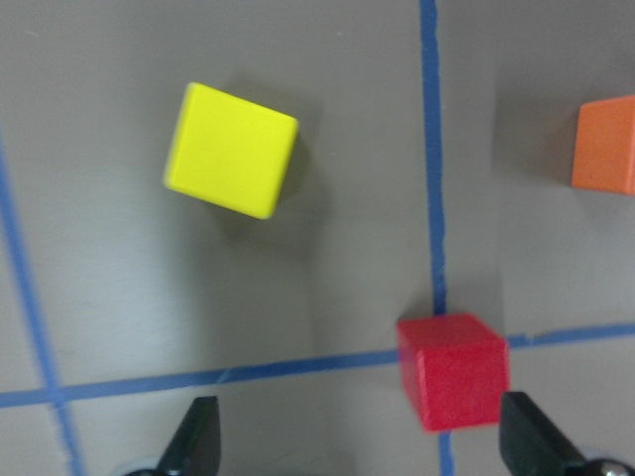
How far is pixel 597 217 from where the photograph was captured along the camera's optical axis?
0.26 metres

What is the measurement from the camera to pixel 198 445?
0.404 feet

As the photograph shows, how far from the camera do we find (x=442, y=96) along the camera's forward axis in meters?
0.24

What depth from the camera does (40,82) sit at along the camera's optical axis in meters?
0.23

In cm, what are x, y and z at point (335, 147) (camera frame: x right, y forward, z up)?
(0.8, 24.0, 4.8)

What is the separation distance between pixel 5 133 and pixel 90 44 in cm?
6.2

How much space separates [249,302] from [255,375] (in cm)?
4.3

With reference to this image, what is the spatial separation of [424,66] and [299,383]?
0.19 metres

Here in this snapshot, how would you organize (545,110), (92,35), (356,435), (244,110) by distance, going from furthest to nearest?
1. (356,435)
2. (545,110)
3. (92,35)
4. (244,110)

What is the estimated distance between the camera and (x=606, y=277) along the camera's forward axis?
264 mm

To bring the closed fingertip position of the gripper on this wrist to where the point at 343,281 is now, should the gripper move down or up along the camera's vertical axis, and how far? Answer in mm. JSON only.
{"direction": "up", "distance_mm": 35}

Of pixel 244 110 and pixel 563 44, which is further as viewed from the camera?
pixel 563 44

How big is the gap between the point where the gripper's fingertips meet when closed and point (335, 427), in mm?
124

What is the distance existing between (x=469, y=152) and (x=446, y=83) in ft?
0.12

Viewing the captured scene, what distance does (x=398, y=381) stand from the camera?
269 mm

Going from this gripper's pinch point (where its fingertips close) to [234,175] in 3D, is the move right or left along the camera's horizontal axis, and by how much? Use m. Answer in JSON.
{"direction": "left", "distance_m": 0.048}

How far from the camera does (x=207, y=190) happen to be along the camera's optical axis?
0.640ft

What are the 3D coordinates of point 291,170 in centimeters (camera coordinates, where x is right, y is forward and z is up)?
(-1.5, 24.0, 3.6)

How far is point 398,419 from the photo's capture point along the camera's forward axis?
0.27 meters

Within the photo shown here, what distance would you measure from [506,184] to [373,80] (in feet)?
0.30

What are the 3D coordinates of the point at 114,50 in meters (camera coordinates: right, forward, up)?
(-0.100, 0.223, 0.092)

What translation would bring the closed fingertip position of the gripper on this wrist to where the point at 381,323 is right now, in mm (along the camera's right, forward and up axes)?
(22, 101, 10)

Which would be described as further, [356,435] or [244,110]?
[356,435]

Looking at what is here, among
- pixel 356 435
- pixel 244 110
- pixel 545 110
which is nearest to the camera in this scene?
pixel 244 110

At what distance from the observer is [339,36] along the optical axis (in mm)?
229

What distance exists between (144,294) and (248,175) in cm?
10.2

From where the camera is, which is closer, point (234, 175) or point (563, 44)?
point (234, 175)
